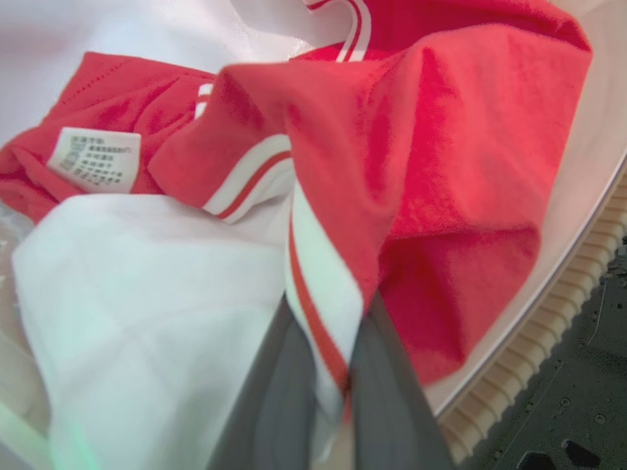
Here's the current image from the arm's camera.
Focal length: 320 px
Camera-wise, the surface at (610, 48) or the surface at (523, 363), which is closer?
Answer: surface at (523, 363)
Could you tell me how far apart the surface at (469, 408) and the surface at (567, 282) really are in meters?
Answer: 0.046
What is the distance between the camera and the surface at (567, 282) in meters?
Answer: 0.091
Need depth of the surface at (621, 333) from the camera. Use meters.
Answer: 0.212
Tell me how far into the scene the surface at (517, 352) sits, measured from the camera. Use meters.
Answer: 0.089
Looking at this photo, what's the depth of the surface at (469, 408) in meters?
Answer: 0.088
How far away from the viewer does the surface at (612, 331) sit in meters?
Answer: 0.216
